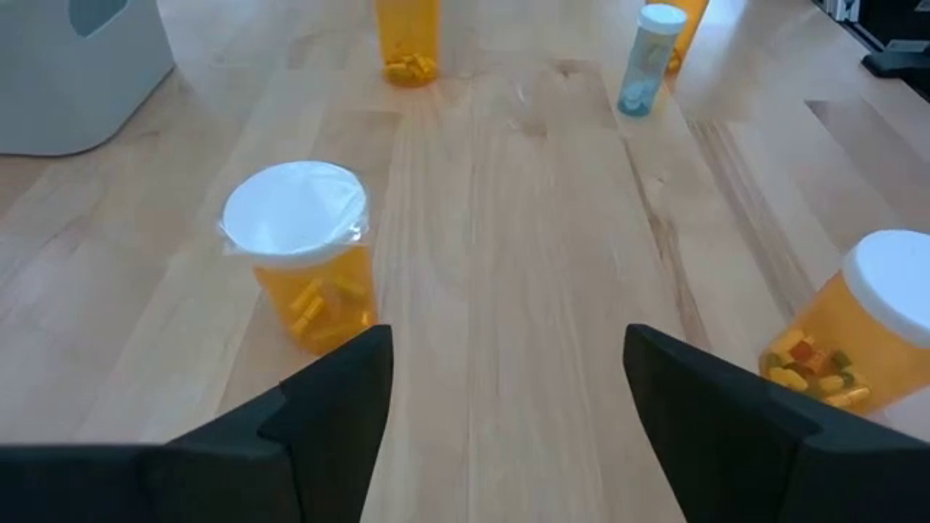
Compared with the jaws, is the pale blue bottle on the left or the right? right
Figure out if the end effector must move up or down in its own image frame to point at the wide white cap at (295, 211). up
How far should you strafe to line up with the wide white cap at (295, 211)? left: 0.066 meters
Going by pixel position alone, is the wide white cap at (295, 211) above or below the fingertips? above
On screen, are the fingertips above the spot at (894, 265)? no
